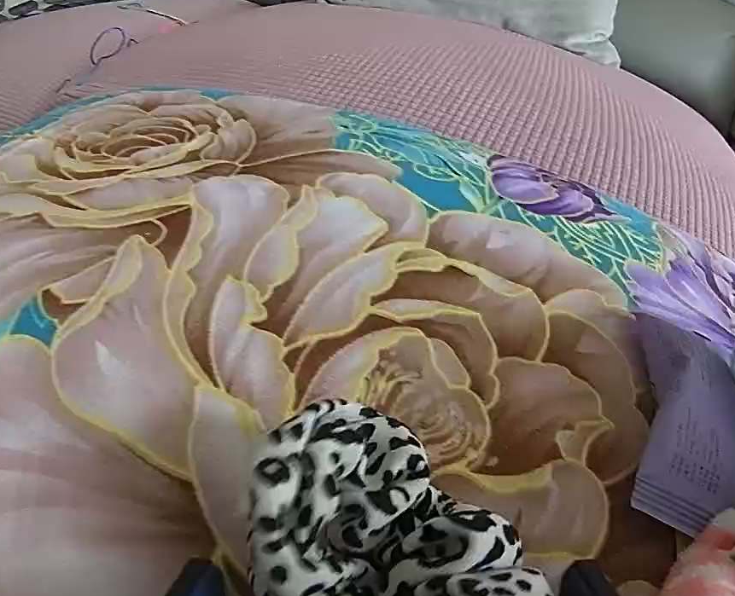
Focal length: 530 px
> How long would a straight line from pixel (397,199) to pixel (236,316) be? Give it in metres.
0.101 metres
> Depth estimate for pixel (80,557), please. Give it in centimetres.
10.5 centimetres
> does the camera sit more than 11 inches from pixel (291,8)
yep
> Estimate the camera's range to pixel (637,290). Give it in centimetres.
21.7 centimetres
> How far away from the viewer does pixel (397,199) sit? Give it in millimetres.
235 millimetres
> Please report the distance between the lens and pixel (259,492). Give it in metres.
0.090 metres
